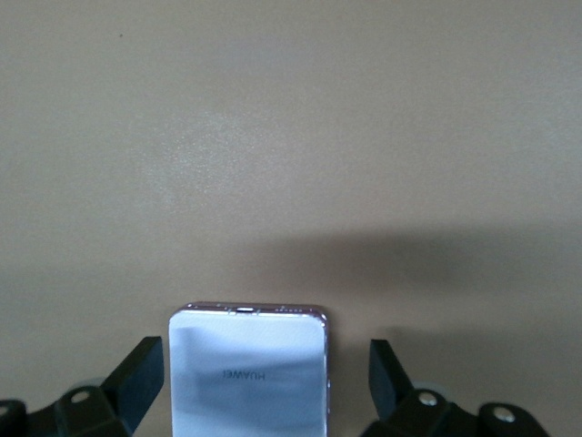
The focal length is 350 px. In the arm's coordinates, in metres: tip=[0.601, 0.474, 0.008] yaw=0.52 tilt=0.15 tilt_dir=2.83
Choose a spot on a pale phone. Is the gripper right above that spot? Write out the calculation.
Pale phone: at (247, 374)
Where the gripper would land: (270, 348)
Error right in the picture ≈ -0.010 m
Error up in the picture ≈ -0.012 m
Picture right, in the arm's axes = (cos(yaw), sin(yaw)) = (cos(0.52), sin(0.52)) = (0.868, 0.497)
Picture up, in the arm's axes = (-sin(yaw), cos(yaw)) = (-0.497, 0.868)
Move = error right × picture right + error up × picture up = -0.010 × (0.868, 0.497) + (-0.012) × (-0.497, 0.868) = (-0.003, -0.015) m
New position = tip + move = (0.601, 0.474) + (-0.003, -0.015) = (0.598, 0.459) m
Length of the move = √((-0.003)² + (-0.015)²) = 0.015 m
Lined up (within 0.02 m)? 0.015 < 0.02, so yes
